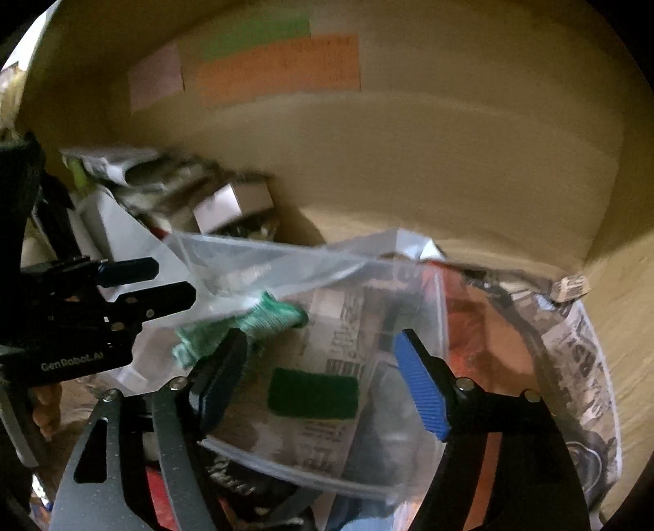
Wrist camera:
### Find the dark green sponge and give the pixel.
column 314, row 393

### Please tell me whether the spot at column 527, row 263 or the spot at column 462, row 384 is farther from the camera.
The spot at column 527, row 263

